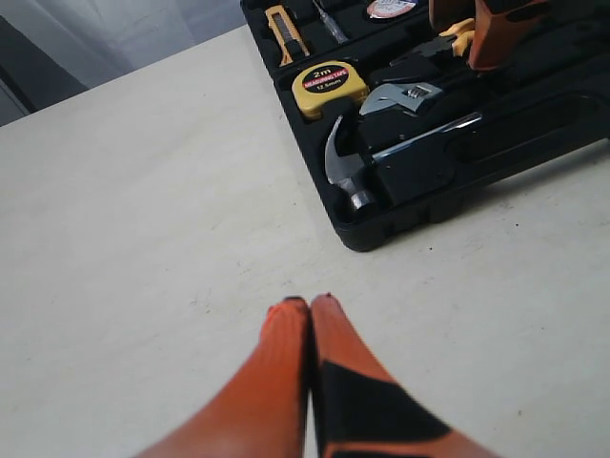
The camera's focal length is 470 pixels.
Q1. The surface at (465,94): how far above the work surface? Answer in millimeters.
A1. 27 millimeters.

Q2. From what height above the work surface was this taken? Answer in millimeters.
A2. 243 millimeters.

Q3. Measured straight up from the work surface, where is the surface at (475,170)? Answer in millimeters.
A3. 33 millimeters.

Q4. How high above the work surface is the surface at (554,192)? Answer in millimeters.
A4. 0 millimeters.

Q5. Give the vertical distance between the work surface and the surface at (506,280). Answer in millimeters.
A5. 0 millimeters.

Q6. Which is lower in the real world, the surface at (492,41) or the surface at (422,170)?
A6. The surface at (422,170).

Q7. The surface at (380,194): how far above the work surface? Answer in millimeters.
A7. 30 millimeters.

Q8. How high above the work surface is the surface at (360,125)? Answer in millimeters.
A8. 30 millimeters.

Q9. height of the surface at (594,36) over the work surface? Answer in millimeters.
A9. 27 millimeters.

